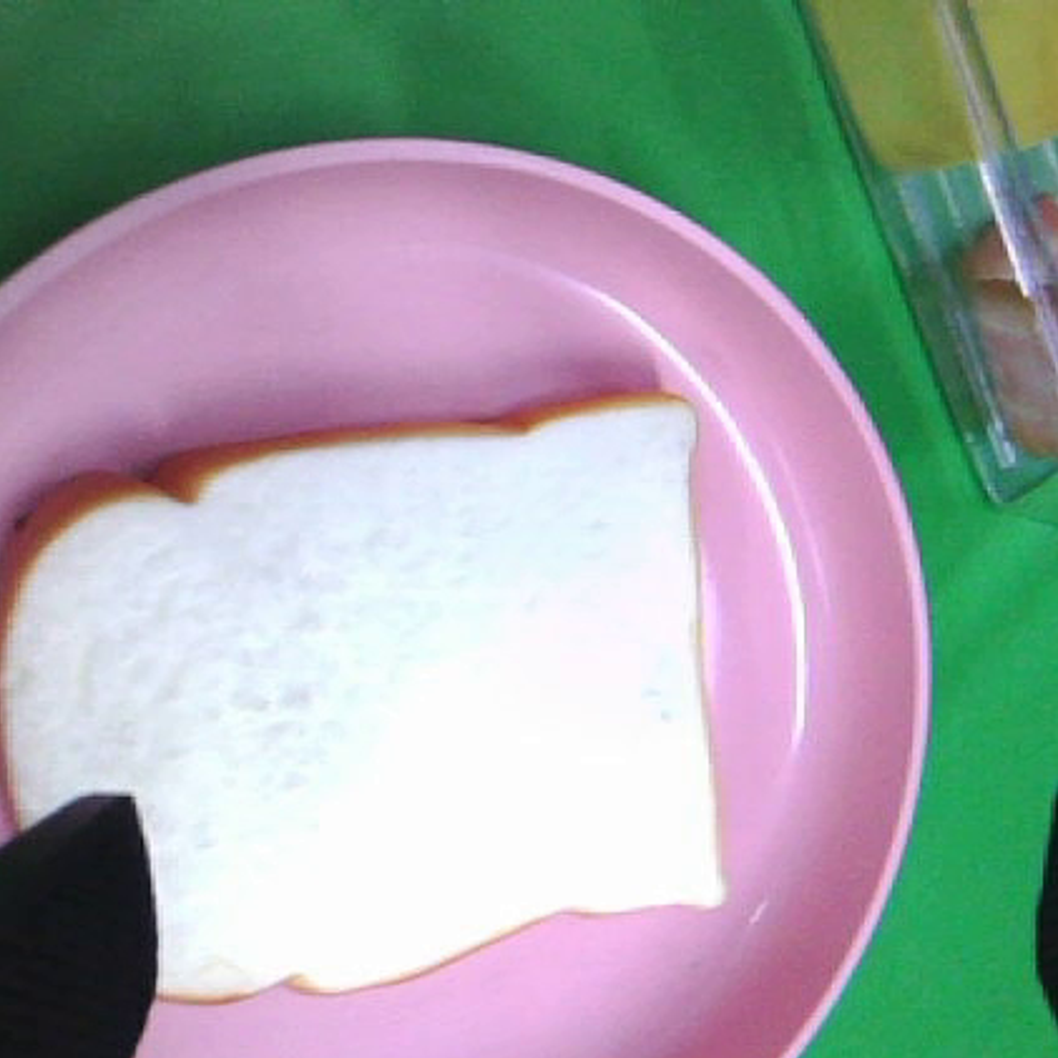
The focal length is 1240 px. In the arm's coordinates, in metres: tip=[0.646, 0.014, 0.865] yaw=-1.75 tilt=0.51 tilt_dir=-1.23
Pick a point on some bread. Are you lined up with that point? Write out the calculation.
Bread: pixel (380, 672)
Spot straight below the gripper: (318, 660)
Offset right in the picture ≈ 0.011 m
Offset up in the picture ≈ -0.003 m
Picture right, in the arm's axes = (cos(yaw), sin(yaw)) = (cos(-1.75), sin(-1.75)) = (-0.178, -0.984)
Picture up, in the arm's axes = (-sin(yaw), cos(yaw)) = (0.984, -0.178)
Move = offset right · picture right + offset up · picture up = 0.011 · (-0.178, -0.984) + (-0.003) · (0.984, -0.178) = (-0.005, -0.010) m
New position = tip + move = (0.646, 0.014) + (-0.005, -0.010) = (0.641, 0.004) m
Distance to move = √((-0.005)² + (-0.010)²) = 0.011 m
Lined up (within 0.02 m)? 0.011 < 0.02, so yes
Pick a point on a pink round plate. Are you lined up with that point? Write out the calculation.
Pink round plate: pixel (345, 282)
Spot straight below the gripper: (318, 660)
Offset right in the picture ≈ 0.009 m
Offset up in the picture ≈ 0.066 m
Picture right, in the arm's axes = (cos(yaw), sin(yaw)) = (cos(-1.75), sin(-1.75)) = (-0.178, -0.984)
Picture up, in the arm's axes = (-sin(yaw), cos(yaw)) = (0.984, -0.178)
Move = offset right · picture right + offset up · picture up = 0.009 · (-0.178, -0.984) + 0.066 · (0.984, -0.178) = (0.063, -0.021) m
New position = tip + move = (0.646, 0.014) + (0.063, -0.021) = (0.709, -0.007) m
Distance to move = √(0.063² + (-0.021)²) = 0.066 m
Lined up (within 0.02 m)? 0.066 ≥ 0.02, so no
